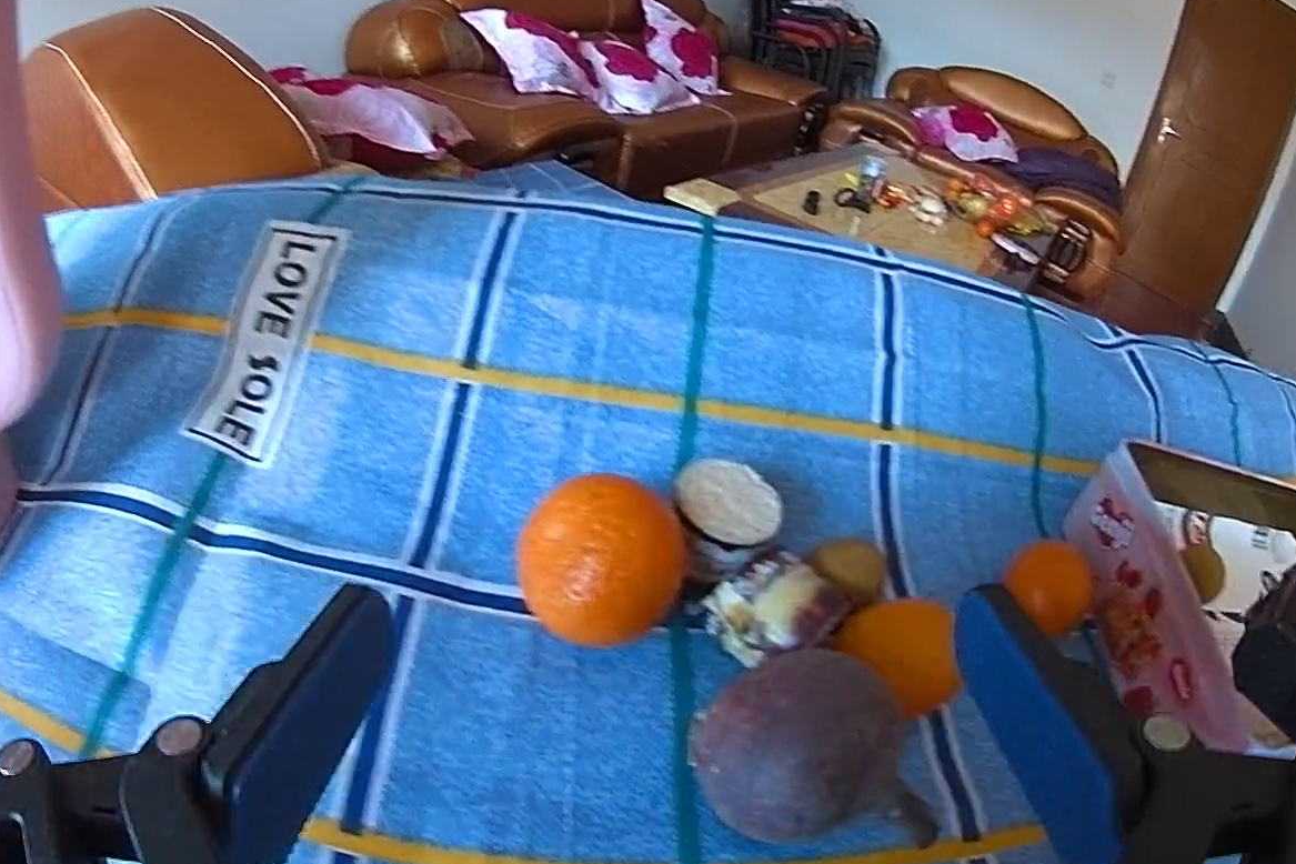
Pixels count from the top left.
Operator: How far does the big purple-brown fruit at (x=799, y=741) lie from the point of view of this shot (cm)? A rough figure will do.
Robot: 12 centimetres
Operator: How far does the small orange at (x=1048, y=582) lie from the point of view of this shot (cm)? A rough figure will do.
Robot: 20 centimetres
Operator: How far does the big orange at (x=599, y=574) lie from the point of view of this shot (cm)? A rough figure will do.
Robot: 17 centimetres
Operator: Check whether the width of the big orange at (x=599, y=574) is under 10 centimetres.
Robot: yes
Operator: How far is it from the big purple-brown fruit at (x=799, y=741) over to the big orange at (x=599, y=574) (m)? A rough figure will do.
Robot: 0.07 metres
